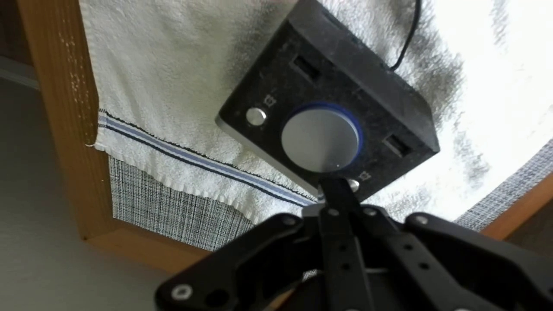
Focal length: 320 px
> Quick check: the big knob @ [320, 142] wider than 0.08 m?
Nope.
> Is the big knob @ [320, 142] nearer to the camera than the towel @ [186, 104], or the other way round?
It looks like the big knob is nearer.
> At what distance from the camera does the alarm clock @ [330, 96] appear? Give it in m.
0.147 m from the camera.
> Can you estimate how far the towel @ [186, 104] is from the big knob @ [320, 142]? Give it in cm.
I'd say 12.8 cm.
